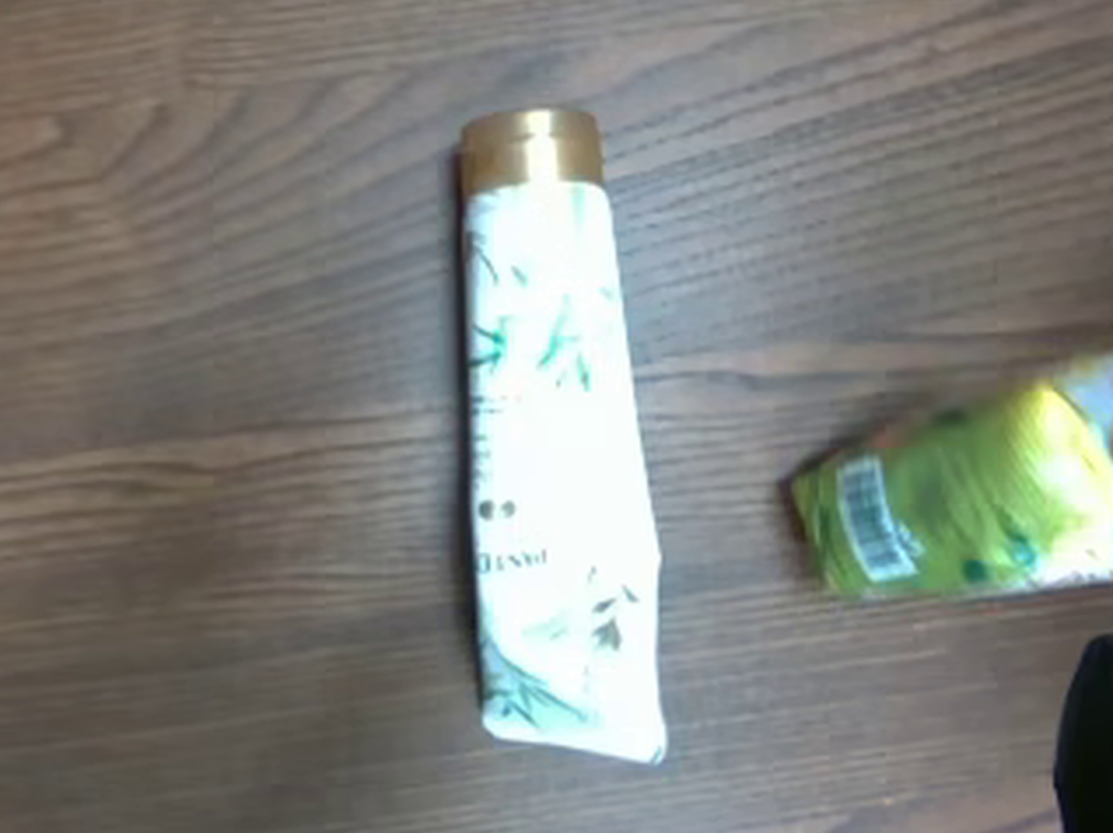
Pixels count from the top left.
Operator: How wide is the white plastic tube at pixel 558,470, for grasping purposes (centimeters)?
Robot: My estimate is 5.3 cm.
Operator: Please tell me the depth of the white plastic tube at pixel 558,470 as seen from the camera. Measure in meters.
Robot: It's about 0.356 m away.
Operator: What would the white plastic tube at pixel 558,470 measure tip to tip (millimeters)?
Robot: Looks like 201 mm.
